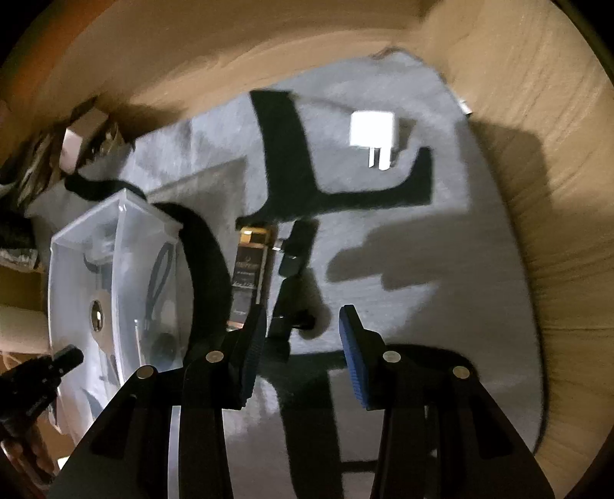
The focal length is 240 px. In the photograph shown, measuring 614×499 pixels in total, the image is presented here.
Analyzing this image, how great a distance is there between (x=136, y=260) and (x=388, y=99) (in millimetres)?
268

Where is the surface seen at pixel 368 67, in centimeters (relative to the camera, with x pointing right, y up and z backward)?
(7.7, 21.2, -19.9)

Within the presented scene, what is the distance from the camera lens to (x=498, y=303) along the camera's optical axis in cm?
13.3

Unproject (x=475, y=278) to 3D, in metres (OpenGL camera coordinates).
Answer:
(0.131, -0.018, -0.143)

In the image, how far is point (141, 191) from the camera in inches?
8.71

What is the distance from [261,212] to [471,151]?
20.1cm

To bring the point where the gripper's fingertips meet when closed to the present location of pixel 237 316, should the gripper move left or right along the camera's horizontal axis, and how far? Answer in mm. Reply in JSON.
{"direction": "left", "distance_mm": 47}

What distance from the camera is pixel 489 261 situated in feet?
0.470

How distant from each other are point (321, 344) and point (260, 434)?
0.093 metres

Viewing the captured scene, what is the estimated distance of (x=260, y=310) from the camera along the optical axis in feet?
0.350

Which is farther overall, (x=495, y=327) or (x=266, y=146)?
(x=266, y=146)

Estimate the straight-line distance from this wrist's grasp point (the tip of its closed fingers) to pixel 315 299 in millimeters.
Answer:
36

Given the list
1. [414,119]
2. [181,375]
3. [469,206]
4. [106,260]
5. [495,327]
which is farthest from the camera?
[106,260]

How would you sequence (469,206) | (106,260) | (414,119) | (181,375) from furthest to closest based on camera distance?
(106,260) → (414,119) → (469,206) → (181,375)

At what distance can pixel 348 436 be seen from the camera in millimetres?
133

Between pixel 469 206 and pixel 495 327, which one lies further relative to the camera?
pixel 469 206

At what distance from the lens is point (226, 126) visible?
0.209m

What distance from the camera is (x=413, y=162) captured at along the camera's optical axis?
0.568 feet

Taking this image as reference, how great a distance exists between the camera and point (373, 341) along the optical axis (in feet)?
0.281

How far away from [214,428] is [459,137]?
259 mm

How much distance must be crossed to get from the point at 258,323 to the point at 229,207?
0.128m

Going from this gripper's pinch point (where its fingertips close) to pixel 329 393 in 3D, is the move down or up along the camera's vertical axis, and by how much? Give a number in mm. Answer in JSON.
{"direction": "down", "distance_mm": 61}

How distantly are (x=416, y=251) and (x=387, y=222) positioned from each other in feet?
0.100

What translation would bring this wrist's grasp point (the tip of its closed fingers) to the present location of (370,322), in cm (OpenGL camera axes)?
(4.6, -1.0, -2.3)

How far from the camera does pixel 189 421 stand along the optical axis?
0.149 feet

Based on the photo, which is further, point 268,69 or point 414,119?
point 268,69

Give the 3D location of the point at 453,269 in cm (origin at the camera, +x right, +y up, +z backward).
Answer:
(11.2, -1.1, -14.9)
